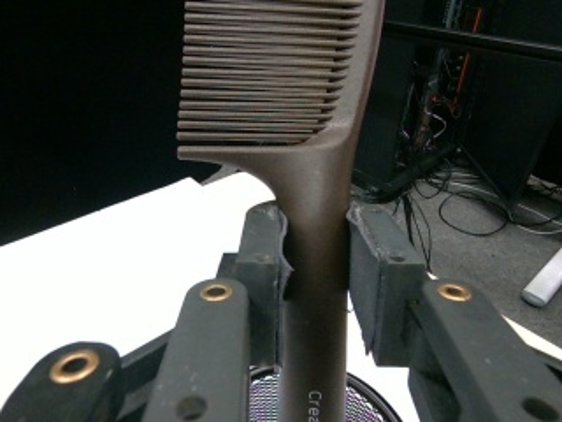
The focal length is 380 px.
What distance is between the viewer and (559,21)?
118.8 centimetres

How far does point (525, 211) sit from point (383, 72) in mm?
826

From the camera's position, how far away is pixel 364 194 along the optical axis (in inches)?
65.20

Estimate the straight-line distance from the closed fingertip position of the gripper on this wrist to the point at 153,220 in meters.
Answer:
0.352

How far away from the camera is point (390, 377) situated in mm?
274

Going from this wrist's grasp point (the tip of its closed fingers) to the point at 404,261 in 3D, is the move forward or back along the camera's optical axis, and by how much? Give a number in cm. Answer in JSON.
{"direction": "back", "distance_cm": 3.7}

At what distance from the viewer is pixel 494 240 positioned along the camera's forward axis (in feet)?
4.723

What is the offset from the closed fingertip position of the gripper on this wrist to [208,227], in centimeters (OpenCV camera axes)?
(-8.9, 1.2, 30.9)

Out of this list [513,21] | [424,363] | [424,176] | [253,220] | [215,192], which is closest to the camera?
[424,363]

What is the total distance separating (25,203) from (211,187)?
0.283 meters

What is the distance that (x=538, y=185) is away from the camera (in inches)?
65.49

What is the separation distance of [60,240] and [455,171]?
181.8 cm

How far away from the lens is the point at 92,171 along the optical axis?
0.585 m

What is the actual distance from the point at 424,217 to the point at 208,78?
5.201 feet

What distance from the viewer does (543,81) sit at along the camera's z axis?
4.193 ft

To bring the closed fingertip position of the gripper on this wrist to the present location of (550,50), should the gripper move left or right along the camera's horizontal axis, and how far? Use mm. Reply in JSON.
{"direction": "right", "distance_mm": 511}

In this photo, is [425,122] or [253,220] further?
[425,122]

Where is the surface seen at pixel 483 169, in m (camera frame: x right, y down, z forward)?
(0.882, -0.180, 1.651)

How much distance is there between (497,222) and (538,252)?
0.191 metres

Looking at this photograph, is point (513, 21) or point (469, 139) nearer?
point (513, 21)

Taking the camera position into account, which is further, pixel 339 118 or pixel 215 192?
pixel 215 192

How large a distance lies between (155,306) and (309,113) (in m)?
0.278

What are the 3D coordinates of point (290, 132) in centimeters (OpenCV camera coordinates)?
(0.2, -2.0, 9.8)

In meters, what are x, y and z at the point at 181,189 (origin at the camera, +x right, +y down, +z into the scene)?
(-0.125, -0.028, 0.483)

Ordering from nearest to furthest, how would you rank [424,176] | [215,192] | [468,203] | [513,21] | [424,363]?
[424,363], [215,192], [513,21], [468,203], [424,176]

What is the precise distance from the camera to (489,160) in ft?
5.273

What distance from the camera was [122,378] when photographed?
61 mm
